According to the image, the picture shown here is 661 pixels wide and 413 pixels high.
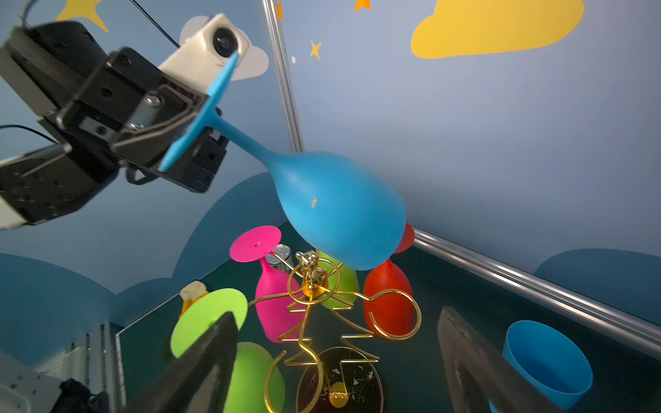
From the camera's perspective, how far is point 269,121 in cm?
84.3

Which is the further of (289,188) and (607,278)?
(607,278)

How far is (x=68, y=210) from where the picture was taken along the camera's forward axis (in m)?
0.227

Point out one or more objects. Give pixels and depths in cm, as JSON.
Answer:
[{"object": "rack", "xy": [311, 282], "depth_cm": 28.5}]

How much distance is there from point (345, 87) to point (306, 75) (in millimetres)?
164

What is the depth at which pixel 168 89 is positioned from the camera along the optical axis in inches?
6.78

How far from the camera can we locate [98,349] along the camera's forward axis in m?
0.588

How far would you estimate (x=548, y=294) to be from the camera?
0.465 metres

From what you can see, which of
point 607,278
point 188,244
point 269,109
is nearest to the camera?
point 607,278

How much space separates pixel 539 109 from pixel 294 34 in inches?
25.81

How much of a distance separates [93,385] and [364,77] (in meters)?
0.918

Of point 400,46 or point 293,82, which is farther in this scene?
point 293,82

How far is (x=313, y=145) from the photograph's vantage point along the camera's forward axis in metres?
0.872

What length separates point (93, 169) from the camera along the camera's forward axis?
22.1 centimetres

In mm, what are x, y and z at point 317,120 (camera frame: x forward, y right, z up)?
(805, -55, 221)

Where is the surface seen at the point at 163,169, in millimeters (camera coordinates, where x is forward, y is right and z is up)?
(153, -112, 12)

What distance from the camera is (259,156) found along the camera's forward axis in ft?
0.548

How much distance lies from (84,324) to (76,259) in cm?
17.8
